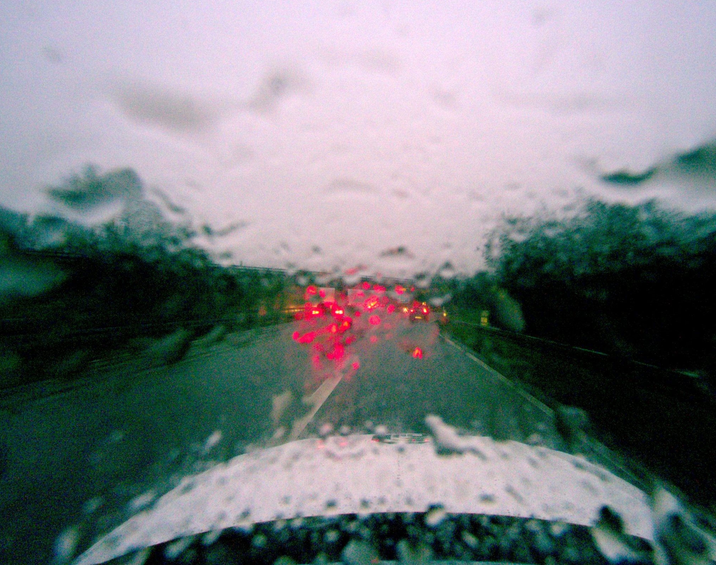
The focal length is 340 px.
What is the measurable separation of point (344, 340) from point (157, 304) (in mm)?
34996

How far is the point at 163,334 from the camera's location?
1680 centimetres

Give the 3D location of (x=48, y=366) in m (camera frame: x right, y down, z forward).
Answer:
(-7.79, 2.14, 9.57)

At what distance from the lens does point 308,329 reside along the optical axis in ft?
57.9

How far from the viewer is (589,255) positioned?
66.4 ft

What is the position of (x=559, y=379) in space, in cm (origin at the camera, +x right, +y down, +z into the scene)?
(393, 185, 616)

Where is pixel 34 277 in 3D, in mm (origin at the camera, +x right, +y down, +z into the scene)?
(-36046, -389, 43262)

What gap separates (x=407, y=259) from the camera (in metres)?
74.4

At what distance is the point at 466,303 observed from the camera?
12.5 meters

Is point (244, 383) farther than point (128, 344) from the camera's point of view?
No

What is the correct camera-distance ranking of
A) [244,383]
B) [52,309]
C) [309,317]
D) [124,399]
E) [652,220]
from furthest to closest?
1. [52,309]
2. [309,317]
3. [652,220]
4. [244,383]
5. [124,399]

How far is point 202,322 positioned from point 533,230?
71.2ft

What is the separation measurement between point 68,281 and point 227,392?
49.0m

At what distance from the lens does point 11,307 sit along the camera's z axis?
36631 mm

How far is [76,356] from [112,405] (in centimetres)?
649

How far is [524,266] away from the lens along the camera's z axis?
25.7 m

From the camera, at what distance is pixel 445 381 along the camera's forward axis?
6.39 meters

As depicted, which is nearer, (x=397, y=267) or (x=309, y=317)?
(x=309, y=317)

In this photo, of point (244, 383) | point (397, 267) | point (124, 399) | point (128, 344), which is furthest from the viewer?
point (397, 267)

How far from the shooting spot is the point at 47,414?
518cm

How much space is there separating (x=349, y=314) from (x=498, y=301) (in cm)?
799

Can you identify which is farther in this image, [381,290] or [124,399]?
[381,290]

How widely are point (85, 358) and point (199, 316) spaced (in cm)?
866
